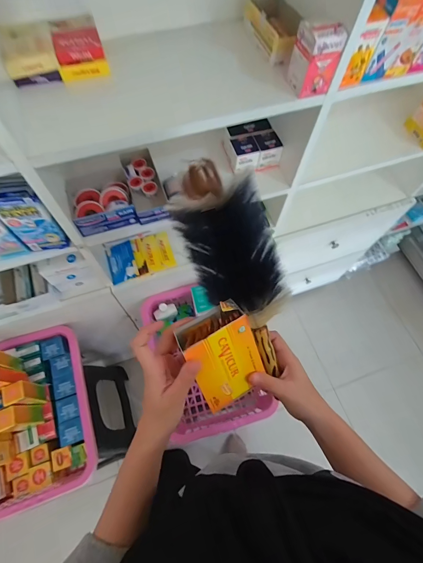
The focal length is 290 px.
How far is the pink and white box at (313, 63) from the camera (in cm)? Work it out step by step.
Edges: (325, 23), (305, 97)
Physical span ≈ 11.8 cm
Span in the image = sqrt((325 - 305)^2 + (97 - 23)^2) = 77 px
Distance = focal length * physical span / span in the image = 290 * 11.8 / 77 = 44.4 cm
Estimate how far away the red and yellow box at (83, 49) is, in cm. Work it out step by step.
Edges: (71, 18), (86, 79)
Physical span ≈ 10.4 cm
Span in the image = sqrt((86 - 71)^2 + (79 - 18)^2) = 63 px
Distance = focal length * physical span / span in the image = 290 * 10.4 / 63 = 47.9 cm
